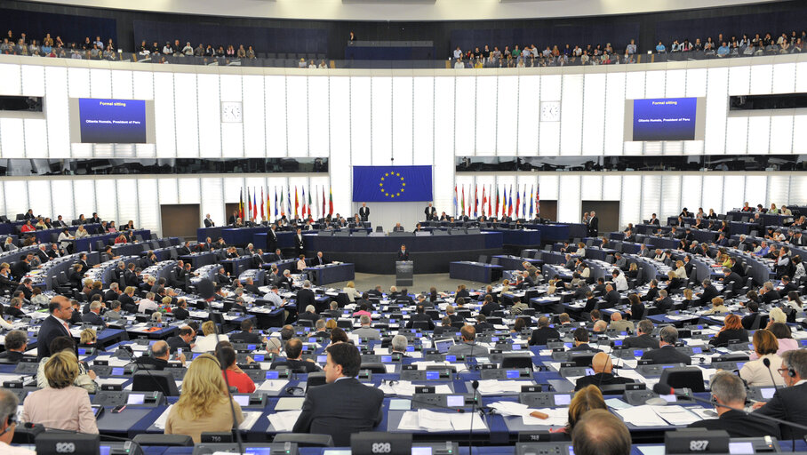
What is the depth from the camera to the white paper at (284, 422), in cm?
580.9
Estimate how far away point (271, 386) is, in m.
7.129
